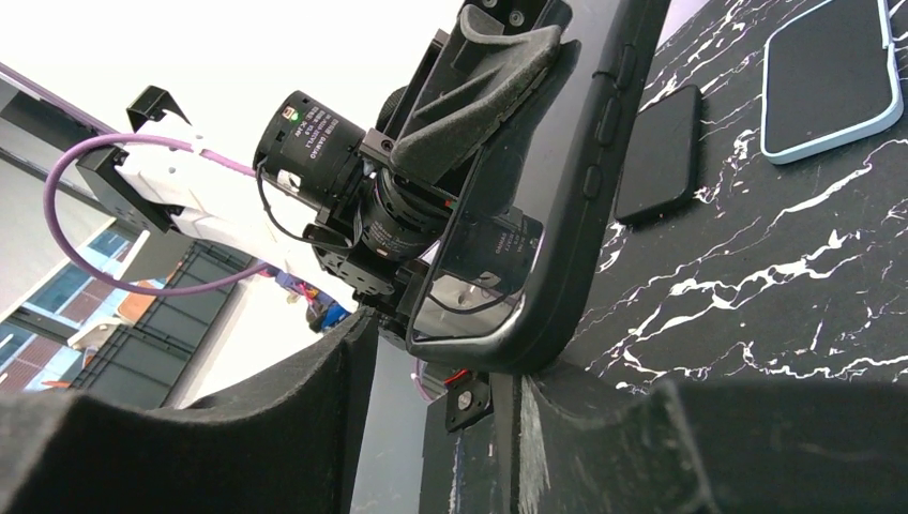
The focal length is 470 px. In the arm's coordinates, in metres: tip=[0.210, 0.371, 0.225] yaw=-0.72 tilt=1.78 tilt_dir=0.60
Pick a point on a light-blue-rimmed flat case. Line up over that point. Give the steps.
Light-blue-rimmed flat case: at (833, 77)
Going straight down, the gripper lands: below the picture
Error right in the picture ≈ 0.205 m
Error up in the picture ≈ 0.215 m
Picture right, in the arm's axes = (cos(yaw), sin(yaw)) = (cos(-0.72), sin(-0.72)) = (0.752, -0.659)
Picture up, in the arm's axes = (-sin(yaw), cos(yaw)) = (0.659, 0.752)
Move = error right * picture right + error up * picture up = 0.205 * (0.752, -0.659) + 0.215 * (0.659, 0.752) = (0.296, 0.027) m
Goal = tip + move = (0.210, 0.371) + (0.296, 0.027) = (0.506, 0.398) m
Length of the move = sqrt(0.296^2 + 0.027^2) = 0.297 m
Lined up to begin with (within 0.02 m)? 0.297 >= 0.02, so no
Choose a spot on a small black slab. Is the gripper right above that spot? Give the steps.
Small black slab: at (659, 151)
Going straight down, the gripper lands: below the picture
Error right in the picture ≈ 0.098 m
Error up in the picture ≈ 0.299 m
Picture right, in the arm's axes = (cos(yaw), sin(yaw)) = (cos(-0.72), sin(-0.72)) = (0.752, -0.659)
Picture up, in the arm's axes = (-sin(yaw), cos(yaw)) = (0.659, 0.752)
Move = error right * picture right + error up * picture up = 0.098 * (0.752, -0.659) + 0.299 * (0.659, 0.752) = (0.271, 0.160) m
Goal = tip + move = (0.210, 0.371) + (0.271, 0.160) = (0.481, 0.531) m
Length of the move = sqrt(0.271^2 + 0.160^2) = 0.315 m
Lined up (within 0.02 m)? 0.315 >= 0.02, so no
